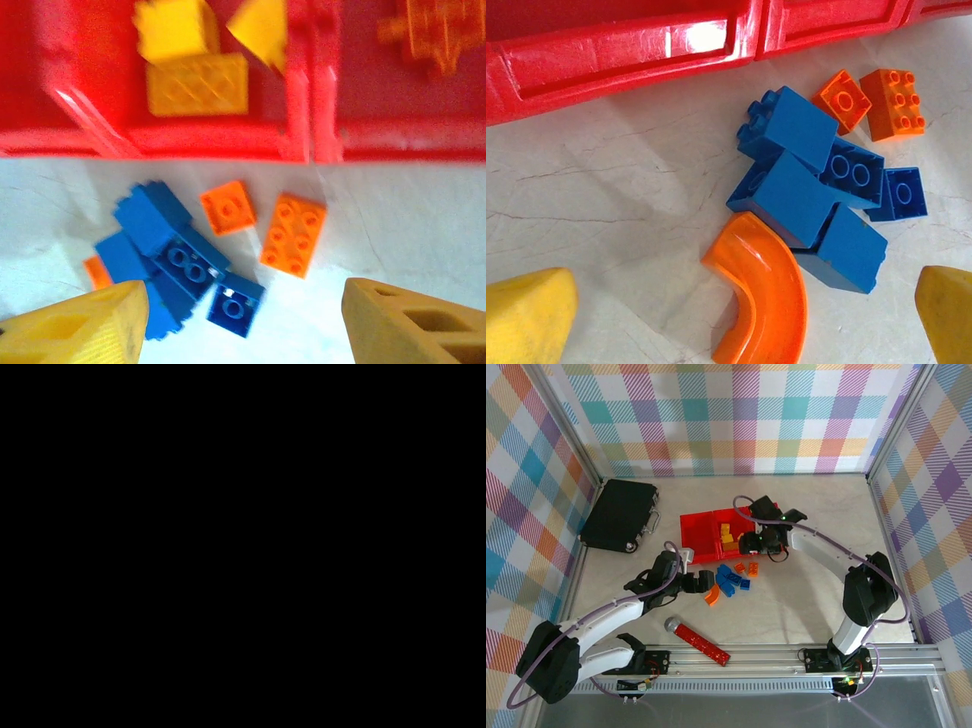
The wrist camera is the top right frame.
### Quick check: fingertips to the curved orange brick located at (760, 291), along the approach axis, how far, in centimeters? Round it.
5

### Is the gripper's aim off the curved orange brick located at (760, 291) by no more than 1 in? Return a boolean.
false

